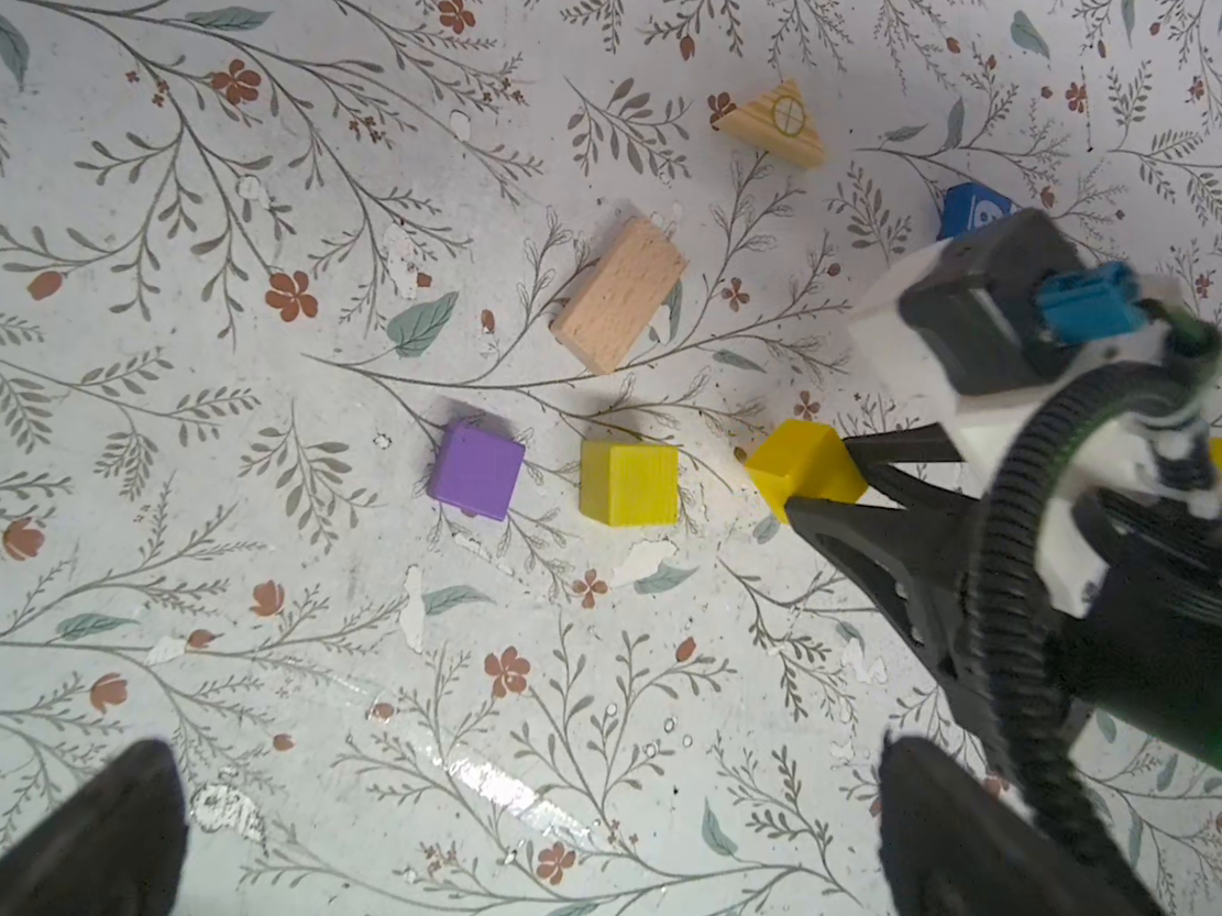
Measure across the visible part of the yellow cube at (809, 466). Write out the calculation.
True span ≈ 3.6 cm
Opposite edges: (762, 494), (843, 448)
Span in pixels = √((843 - 762)² + (494 - 448)²) = 93 px
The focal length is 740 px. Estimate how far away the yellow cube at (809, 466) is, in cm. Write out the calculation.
Distance from the camera = focal length × true span / span in pixels = 740 × 3.6 / 93 = 28.6 cm
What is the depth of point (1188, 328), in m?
0.189
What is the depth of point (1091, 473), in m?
0.212
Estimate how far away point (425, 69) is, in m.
0.300
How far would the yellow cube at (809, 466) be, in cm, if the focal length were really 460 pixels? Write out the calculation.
Distance from the camera = focal length × true span / span in pixels = 460 × 3.6 / 93 = 17.8 cm
